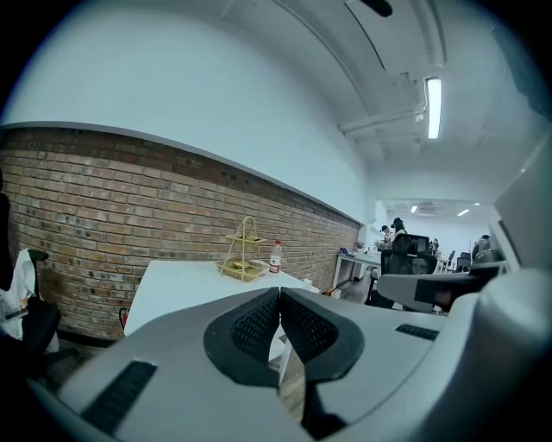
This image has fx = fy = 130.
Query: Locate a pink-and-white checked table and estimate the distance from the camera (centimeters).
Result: I don't see any pink-and-white checked table in this image.
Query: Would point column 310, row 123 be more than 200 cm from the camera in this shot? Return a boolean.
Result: False
